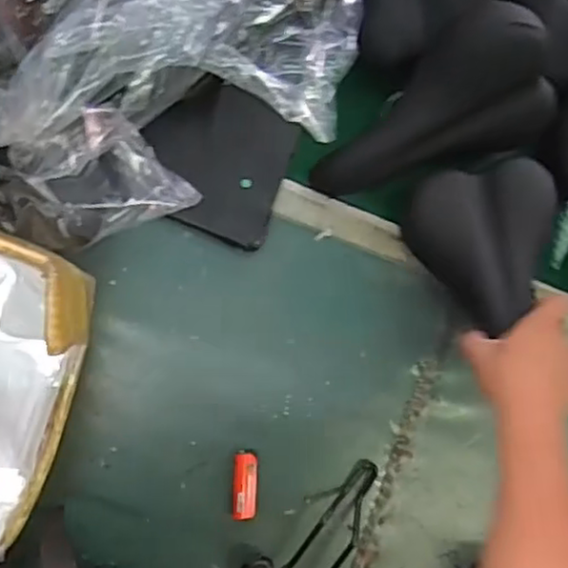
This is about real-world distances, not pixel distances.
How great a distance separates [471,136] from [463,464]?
0.37 m

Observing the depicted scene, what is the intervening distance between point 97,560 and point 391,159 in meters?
0.53

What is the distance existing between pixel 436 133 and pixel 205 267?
28.4cm

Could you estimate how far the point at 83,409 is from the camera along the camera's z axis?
70.1cm

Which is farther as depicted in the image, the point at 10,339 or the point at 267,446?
the point at 267,446

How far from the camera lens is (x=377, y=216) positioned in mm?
758

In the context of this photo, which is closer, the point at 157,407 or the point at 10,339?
the point at 10,339

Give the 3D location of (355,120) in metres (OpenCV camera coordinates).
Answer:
(0.077, -0.174, 0.744)

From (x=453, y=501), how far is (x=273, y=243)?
1.184ft

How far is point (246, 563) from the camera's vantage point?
0.71m

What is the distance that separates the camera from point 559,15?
0.75 meters

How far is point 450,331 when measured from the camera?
30.24 inches

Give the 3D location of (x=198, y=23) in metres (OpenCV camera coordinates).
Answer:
(-0.070, -0.211, 0.567)

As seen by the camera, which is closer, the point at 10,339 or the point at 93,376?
the point at 10,339

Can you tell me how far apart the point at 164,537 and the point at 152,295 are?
0.26 metres

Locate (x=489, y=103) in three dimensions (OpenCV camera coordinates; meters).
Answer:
(0.210, -0.184, 0.712)

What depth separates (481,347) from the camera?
0.66m

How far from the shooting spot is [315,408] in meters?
0.76

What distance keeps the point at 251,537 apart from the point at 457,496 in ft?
0.80

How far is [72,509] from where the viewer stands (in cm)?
68.9

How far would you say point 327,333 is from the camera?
75.9 cm
